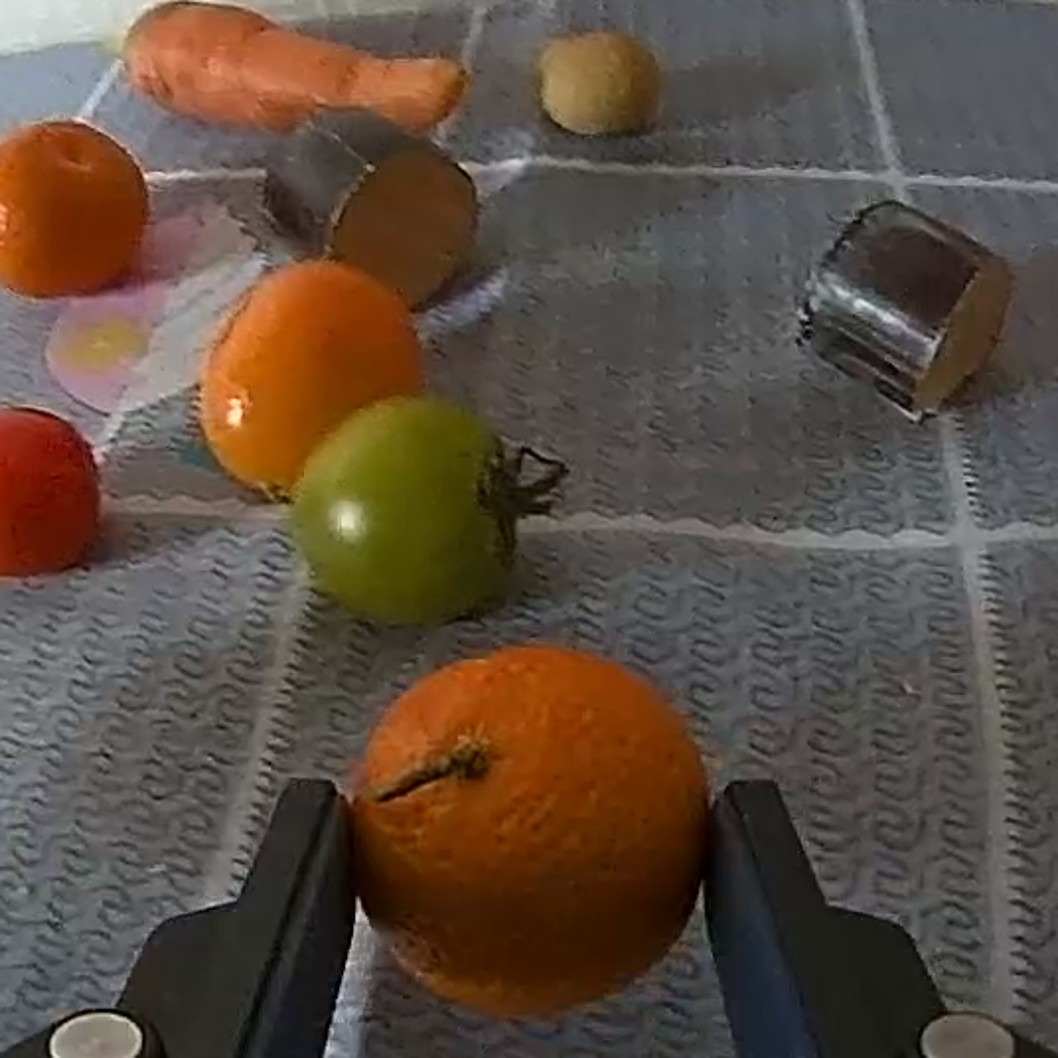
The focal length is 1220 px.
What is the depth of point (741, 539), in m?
0.19
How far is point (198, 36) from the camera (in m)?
0.28
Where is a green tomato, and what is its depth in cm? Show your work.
Pixel: (415, 496)
Endpoints: (310, 459), (513, 561)
Span in pixels = √((513 - 310)² + (561 - 459)²) = 227 px
Actual span ≈ 3.3 cm
Depth = focal length · actual span / span in pixels = 1220 · 3.3 / 227 = 17.7 cm
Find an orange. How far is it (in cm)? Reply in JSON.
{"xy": [526, 800], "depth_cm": 11.4}
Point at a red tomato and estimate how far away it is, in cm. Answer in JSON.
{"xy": [10, 478], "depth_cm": 18.9}
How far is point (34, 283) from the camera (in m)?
0.24
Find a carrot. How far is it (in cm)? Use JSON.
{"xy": [208, 60], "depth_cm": 28.2}
